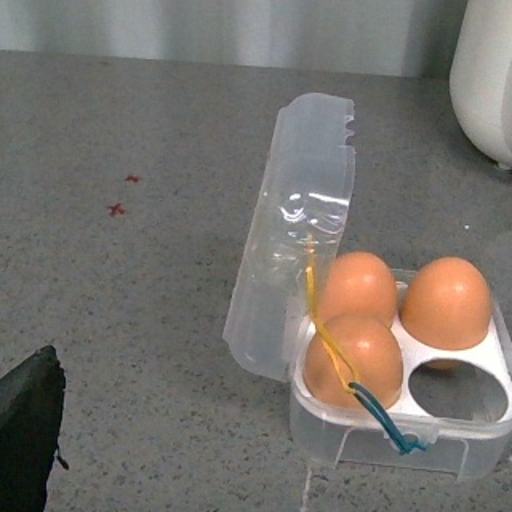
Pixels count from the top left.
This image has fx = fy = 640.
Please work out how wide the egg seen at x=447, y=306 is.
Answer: Close to 40 millimetres.
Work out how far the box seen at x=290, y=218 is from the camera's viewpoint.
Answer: Around 222 millimetres.
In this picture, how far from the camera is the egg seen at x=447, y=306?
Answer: 292 millimetres, roughly.
